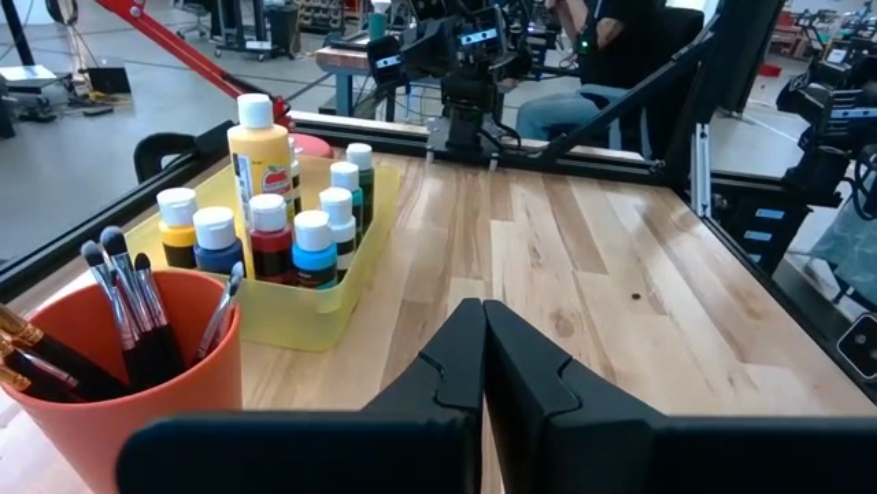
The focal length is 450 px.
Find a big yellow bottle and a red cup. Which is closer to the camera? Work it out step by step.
Big yellow bottle: at (256, 137), depth: about 36.1 cm
Red cup: at (87, 427), depth: about 16.0 cm
Depths: 16.0 < 36.1
Closer to the camera: red cup
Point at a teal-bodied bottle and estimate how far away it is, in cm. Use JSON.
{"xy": [346, 170], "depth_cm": 42.1}
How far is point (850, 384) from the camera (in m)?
0.384
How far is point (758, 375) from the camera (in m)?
0.382
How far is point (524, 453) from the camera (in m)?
0.069
